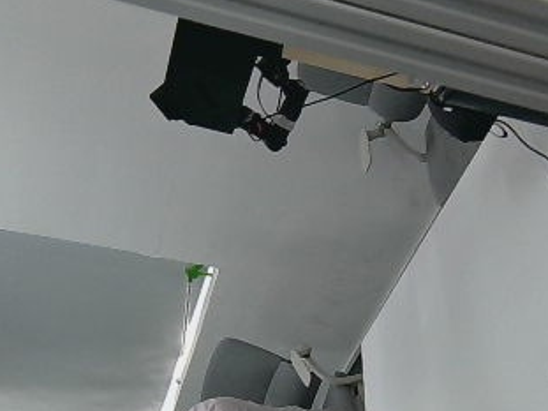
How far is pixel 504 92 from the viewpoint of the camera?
43.5cm

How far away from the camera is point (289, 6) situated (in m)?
0.400

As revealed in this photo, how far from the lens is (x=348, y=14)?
40.2 centimetres

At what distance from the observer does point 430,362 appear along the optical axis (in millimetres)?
1397

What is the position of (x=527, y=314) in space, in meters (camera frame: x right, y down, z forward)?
(0.355, 0.152, 1.118)

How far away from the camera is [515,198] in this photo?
1.230 metres

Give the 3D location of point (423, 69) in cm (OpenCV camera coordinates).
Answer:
(7.8, -7.0, 42.6)

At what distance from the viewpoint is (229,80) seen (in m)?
1.201

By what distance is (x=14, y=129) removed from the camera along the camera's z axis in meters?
2.918

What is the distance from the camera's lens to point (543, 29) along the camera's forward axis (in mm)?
409

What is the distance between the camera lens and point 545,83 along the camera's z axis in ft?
1.405
